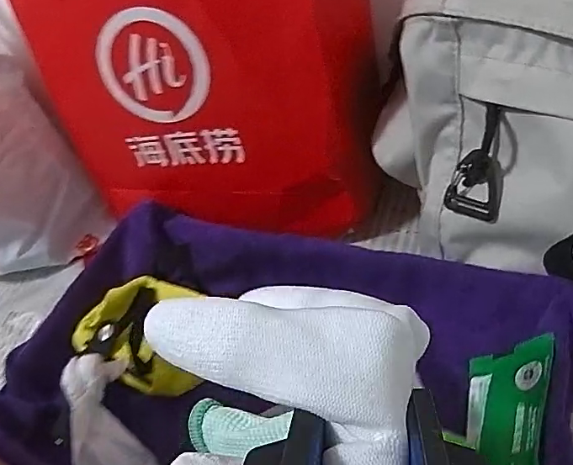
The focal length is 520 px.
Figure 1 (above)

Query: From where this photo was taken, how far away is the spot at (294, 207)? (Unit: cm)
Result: 36.5
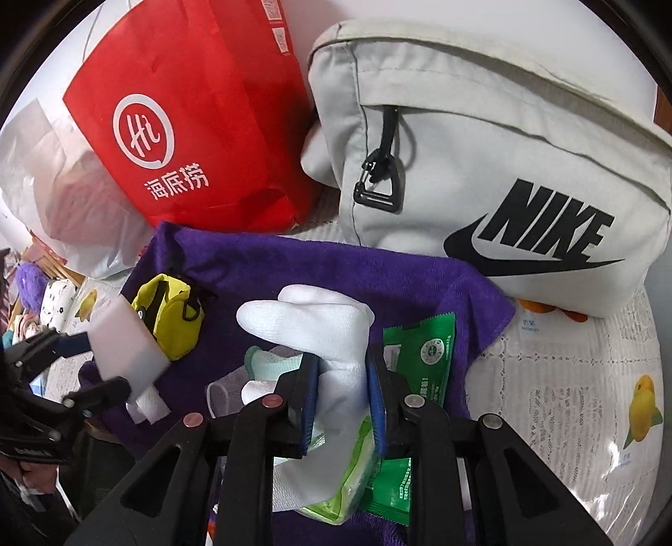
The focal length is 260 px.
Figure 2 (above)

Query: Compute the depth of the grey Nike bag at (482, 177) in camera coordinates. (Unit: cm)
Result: 11.5
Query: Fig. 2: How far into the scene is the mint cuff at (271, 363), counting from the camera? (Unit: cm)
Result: 13.1
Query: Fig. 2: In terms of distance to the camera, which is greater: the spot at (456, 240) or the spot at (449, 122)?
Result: spot at (456, 240)
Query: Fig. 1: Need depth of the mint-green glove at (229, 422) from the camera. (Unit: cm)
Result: 12.3
